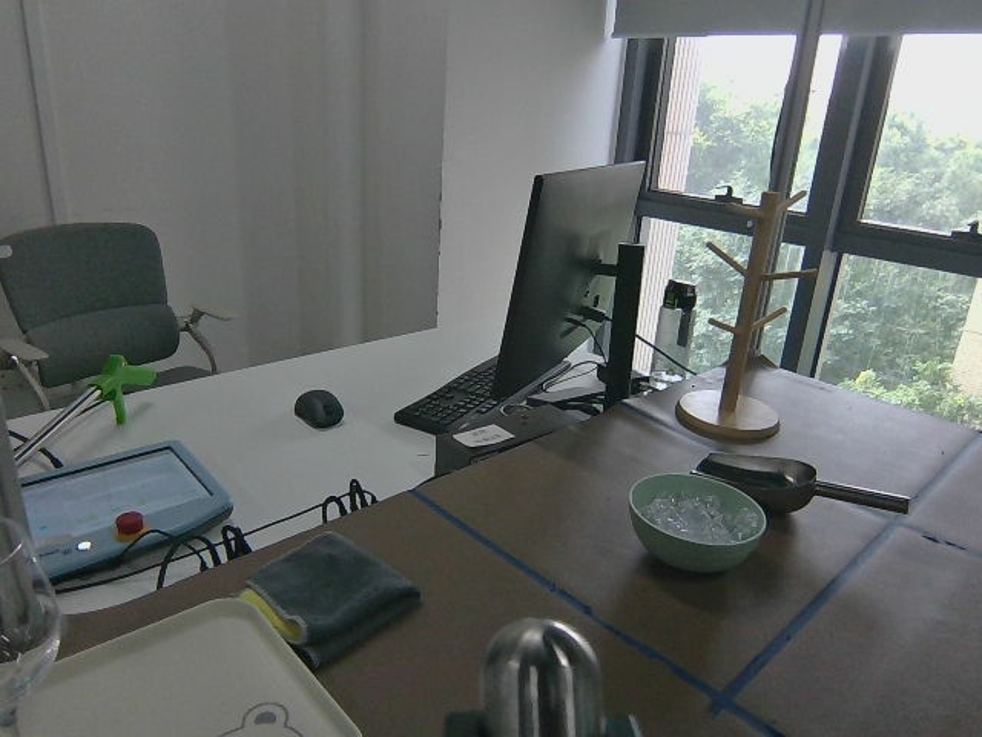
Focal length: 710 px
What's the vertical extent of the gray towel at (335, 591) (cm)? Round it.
2 cm
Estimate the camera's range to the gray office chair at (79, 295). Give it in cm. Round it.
204 cm
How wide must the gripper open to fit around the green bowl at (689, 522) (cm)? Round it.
13 cm
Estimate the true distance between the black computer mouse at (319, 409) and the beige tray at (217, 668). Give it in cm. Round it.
68 cm
